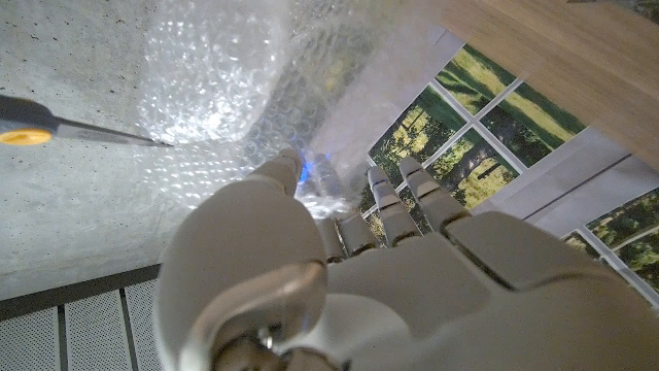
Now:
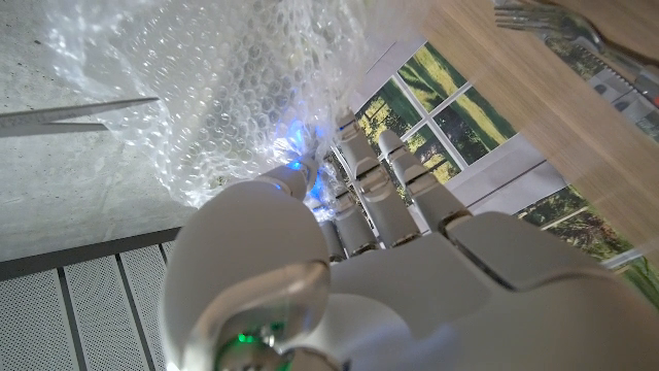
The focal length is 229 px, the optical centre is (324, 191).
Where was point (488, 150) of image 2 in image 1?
[551, 150]
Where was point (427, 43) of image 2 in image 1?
[466, 45]
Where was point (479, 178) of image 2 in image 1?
[543, 182]
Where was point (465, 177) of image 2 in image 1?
[525, 182]
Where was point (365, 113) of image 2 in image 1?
[401, 124]
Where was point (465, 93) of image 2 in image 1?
[516, 90]
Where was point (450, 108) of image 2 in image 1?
[499, 108]
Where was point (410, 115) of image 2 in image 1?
[452, 121]
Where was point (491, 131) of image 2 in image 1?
[553, 128]
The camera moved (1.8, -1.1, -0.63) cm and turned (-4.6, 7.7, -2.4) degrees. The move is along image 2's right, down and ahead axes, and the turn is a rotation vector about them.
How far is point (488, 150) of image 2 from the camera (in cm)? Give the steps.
Match in image 1: (551, 150)
Lens distortion: small
Without the rotation = (551, 150) rotated by (4.6, -7.7, 2.4) degrees = (501, 144)
Parallax in x = 501 - 488 = 13 px
Pixels from centre = 501 - 324 = 177 px
Depth = (focal length * move right - pixels from centre * move ahead) / parallax = (229 * 1.8 - 177 * (-0.63)) / 13 = (412.2 - (-111.51)) / 13 = 523.71 / 13 = 40.3 cm
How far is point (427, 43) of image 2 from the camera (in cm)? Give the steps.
Match in image 1: (466, 45)
Lens distortion: small, but non-square pixels can throw off triangulation
Depth ≈ 45.1 cm
